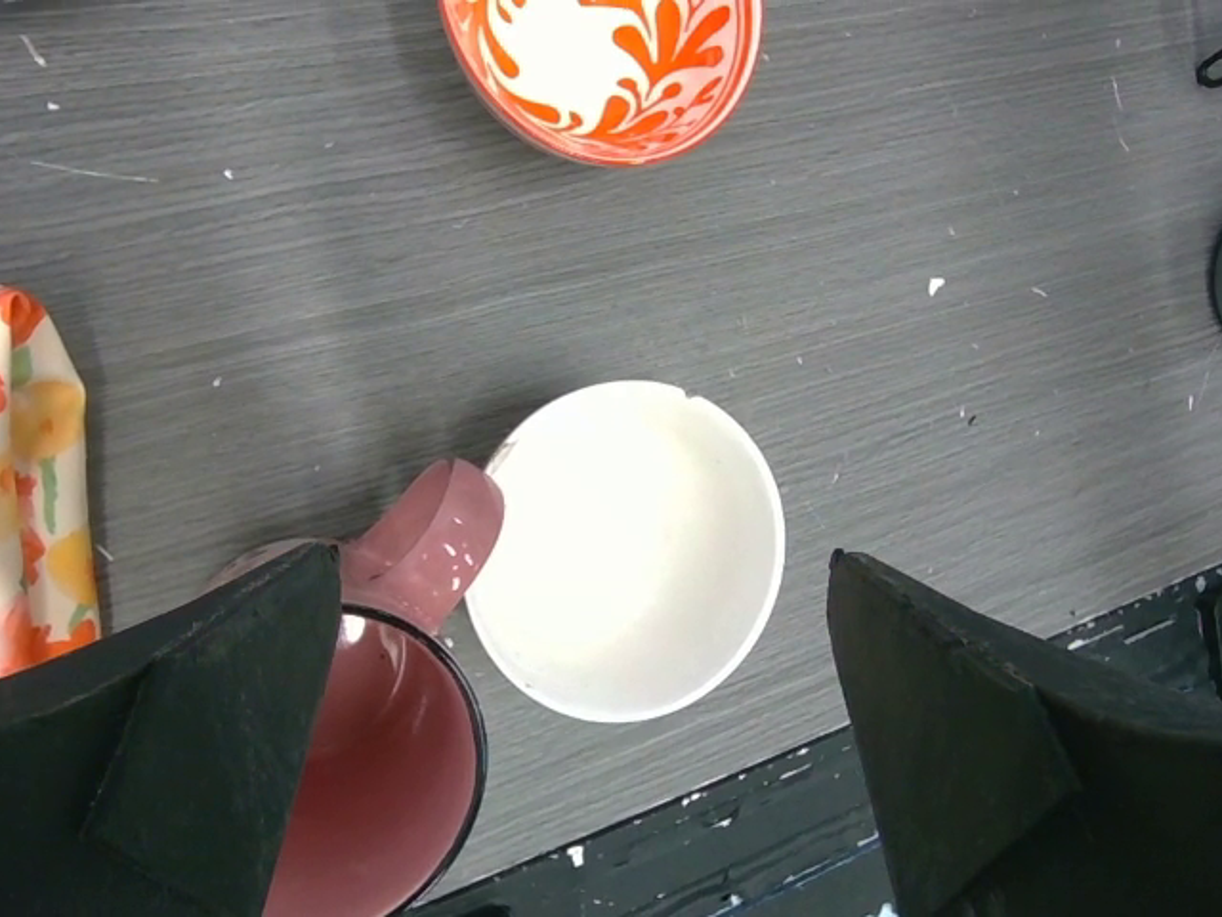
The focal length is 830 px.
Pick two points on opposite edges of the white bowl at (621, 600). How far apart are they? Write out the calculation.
Real size ≈ 11.4 cm
Opposite edges: (602, 721), (657, 383)
Apparent size = √((657 - 602)² + (721 - 383)²) = 342 px
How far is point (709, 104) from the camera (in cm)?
28.9
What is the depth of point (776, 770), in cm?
37.5
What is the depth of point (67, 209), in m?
0.271
